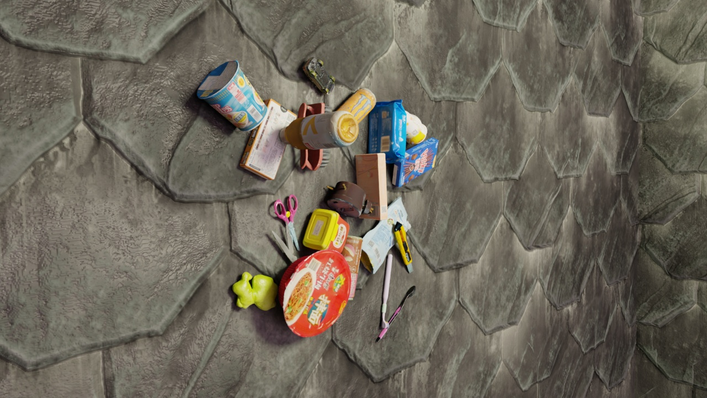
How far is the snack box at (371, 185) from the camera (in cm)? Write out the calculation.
Edge pixels: (370, 153), (373, 219)
Physical size ~ 15.8 cm
Size in pixels = sqrt((373 - 370)**2 + (219 - 153)**2) = 66 px
Focal length ~ 510 px
Distance from the camera = focal length * physical size / size in pixels = 510 * 15.8 / 66 = 122.1 cm
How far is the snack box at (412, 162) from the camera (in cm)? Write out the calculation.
Edge pixels: (392, 184), (438, 140)
Physical size ~ 16.7 cm
Size in pixels = sqrt((438 - 392)**2 + (184 - 140)**2) = 64 px
Distance from the camera = focal length * physical size / size in pixels = 510 * 16.7 / 64 = 133.1 cm
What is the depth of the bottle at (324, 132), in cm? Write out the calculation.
Edge pixels: (281, 134), (358, 126)
Physical size ~ 15.2 cm
Size in pixels = sqrt((358 - 281)**2 + (134 - 126)**2) = 77 px
Distance from the camera = focal length * physical size / size in pixels = 510 * 15.2 / 77 = 100.7 cm
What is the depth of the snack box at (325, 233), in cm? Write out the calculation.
Edge pixels: (331, 210), (318, 250)
Physical size ~ 9.5 cm
Size in pixels = sqrt((331 - 318)**2 + (250 - 210)**2) = 42 px
Distance from the camera = focal length * physical size / size in pixels = 510 * 9.5 / 42 = 115.4 cm
